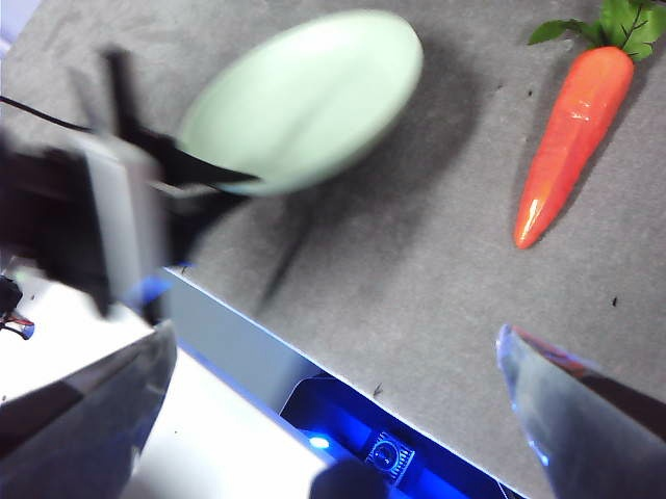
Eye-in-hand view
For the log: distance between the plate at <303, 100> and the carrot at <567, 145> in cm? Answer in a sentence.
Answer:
I'd say 21.5 cm.
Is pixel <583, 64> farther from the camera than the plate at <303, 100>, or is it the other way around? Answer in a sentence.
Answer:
The plate at <303, 100> is the farther one.
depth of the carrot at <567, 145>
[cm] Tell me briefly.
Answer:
Looks like 30.1 cm.
